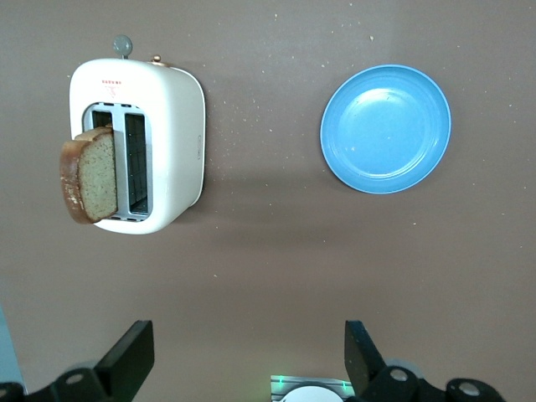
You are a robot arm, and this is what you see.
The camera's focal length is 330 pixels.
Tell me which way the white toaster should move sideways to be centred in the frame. right
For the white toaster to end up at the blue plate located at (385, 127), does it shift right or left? right
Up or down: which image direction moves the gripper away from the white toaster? down
